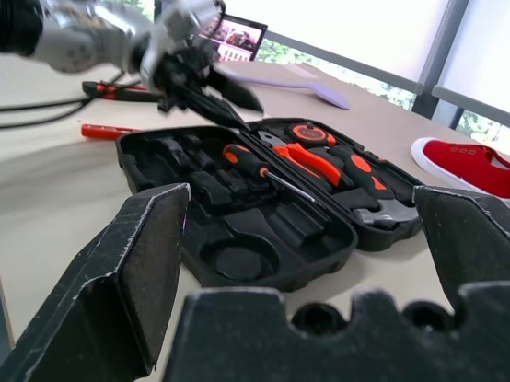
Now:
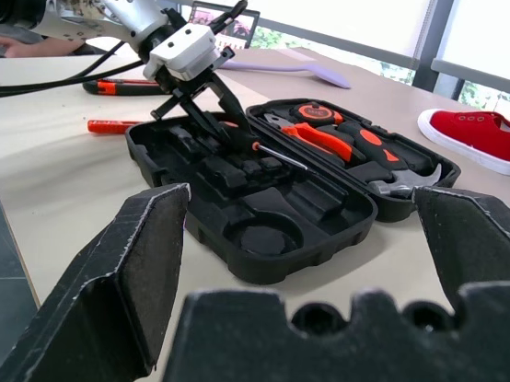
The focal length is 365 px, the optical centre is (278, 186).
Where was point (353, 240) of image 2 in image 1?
[330, 269]
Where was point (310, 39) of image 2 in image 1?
[316, 55]
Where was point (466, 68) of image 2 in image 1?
[466, 97]
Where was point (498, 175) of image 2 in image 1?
hidden
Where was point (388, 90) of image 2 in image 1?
[387, 114]
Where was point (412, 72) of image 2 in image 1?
[414, 97]
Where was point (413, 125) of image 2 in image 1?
[407, 152]
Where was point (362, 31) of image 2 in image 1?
[366, 53]
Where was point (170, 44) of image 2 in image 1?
moved
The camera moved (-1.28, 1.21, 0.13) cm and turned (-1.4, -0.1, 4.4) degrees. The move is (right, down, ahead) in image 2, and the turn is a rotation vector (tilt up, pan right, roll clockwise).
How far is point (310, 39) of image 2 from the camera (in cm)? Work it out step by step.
Match in image 1: (316, 55)
Lens distortion: small
Corrected for the turn = (316, 55) rotated by (1.4, 0.1, -4.4) degrees = (306, 42)
Parallax in x = 306 − 310 = -4 px, too small to triangulate
Estimated depth ≈ 100.4 cm
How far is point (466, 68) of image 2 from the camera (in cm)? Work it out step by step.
Match in image 1: (466, 97)
Lens distortion: small
Corrected for the turn = (466, 97) rotated by (1.4, 0.1, -4.4) degrees = (460, 73)
Parallax in x = 460 − 466 = -6 px, too small to triangulate
Estimated depth ≈ 80.1 cm
